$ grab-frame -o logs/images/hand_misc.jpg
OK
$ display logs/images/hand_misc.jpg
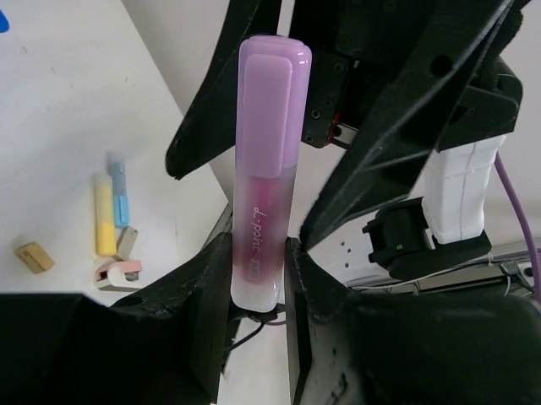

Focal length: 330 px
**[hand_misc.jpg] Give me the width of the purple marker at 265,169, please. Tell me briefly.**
It measures about 2.2 centimetres.

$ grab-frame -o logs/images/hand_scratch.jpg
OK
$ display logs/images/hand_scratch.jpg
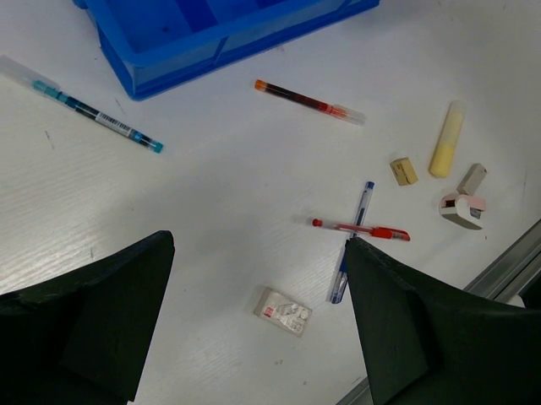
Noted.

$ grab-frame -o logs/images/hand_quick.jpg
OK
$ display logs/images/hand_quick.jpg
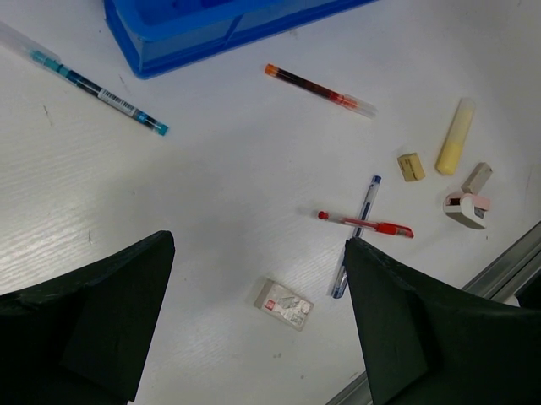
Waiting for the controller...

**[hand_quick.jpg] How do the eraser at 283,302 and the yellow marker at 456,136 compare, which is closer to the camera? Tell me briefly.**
the eraser

